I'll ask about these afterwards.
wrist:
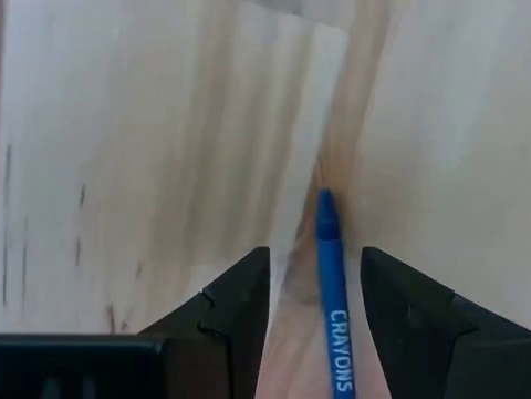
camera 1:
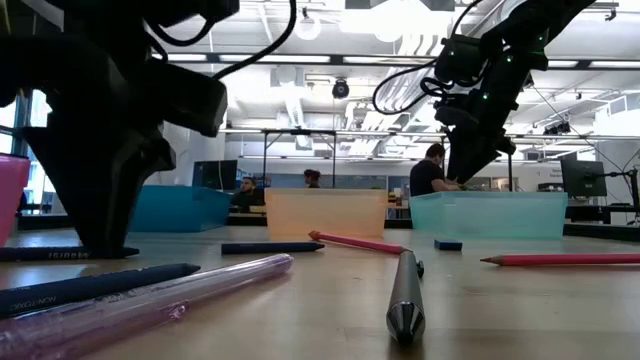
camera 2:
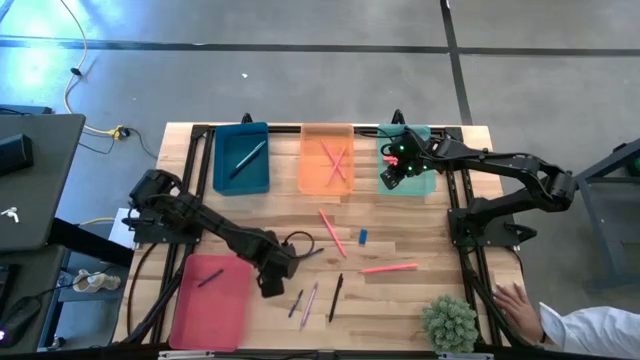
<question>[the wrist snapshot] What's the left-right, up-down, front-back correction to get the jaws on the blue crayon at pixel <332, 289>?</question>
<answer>0.1 in to the right; 0.4 in down; 0.0 in forward.</answer>
